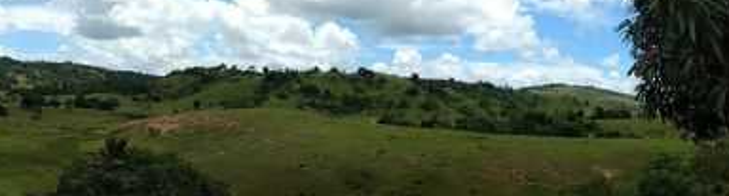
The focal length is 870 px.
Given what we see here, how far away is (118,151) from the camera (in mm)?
57381

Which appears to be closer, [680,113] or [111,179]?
[680,113]

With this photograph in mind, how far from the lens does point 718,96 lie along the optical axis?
50.4 feet

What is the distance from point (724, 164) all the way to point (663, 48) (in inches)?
455

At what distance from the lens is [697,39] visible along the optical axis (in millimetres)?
14448

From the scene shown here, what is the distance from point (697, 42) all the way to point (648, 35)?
6.75 feet

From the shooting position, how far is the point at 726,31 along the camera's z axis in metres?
14.4

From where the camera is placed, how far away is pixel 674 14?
13967 millimetres

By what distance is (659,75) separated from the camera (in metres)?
16.4

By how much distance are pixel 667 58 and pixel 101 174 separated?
1774 inches

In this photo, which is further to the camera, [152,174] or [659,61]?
[152,174]

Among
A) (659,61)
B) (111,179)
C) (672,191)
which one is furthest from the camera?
(111,179)

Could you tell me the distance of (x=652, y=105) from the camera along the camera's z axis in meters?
17.9

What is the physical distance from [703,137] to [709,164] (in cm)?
762

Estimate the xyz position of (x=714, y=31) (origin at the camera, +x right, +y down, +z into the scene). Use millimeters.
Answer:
(5302, -1004, 13905)

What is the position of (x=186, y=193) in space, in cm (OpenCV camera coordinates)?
(-1167, 624, 5628)

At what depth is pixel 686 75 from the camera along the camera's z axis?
15261mm

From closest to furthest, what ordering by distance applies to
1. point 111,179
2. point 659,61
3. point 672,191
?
point 659,61 → point 672,191 → point 111,179

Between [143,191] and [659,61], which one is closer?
[659,61]

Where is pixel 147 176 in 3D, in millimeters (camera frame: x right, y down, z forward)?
(-14105, 5044, 55353)

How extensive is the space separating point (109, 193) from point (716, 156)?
40.5 m

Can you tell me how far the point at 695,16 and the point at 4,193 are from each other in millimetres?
68158

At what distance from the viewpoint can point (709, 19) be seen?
13681mm
